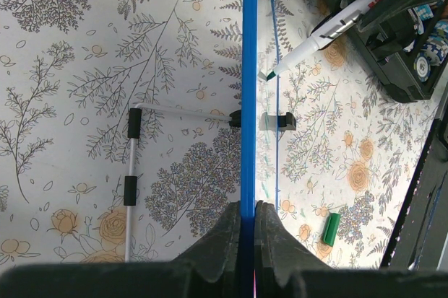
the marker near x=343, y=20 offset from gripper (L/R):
5.0 cm right
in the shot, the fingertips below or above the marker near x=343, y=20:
below
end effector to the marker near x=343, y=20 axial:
9.3 cm
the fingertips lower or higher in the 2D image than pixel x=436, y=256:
higher
